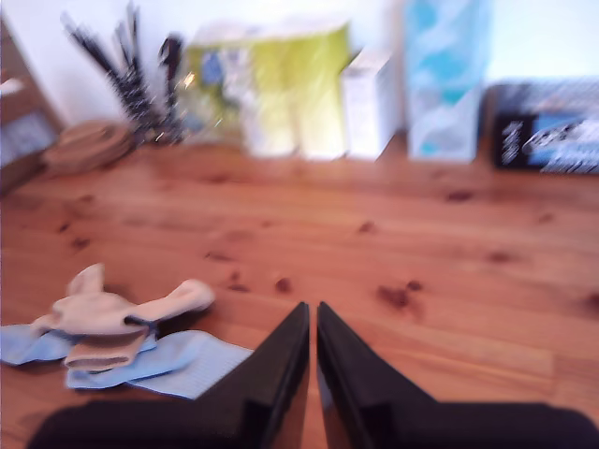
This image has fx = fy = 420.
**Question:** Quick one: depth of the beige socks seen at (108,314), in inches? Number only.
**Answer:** 16.2

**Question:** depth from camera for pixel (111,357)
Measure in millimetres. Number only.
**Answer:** 398

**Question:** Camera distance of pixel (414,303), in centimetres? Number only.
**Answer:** 44.3

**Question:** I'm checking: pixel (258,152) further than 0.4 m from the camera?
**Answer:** Yes.

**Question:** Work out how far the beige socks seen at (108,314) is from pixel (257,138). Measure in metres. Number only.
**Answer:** 0.454

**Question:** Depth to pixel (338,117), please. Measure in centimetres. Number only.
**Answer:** 71.5

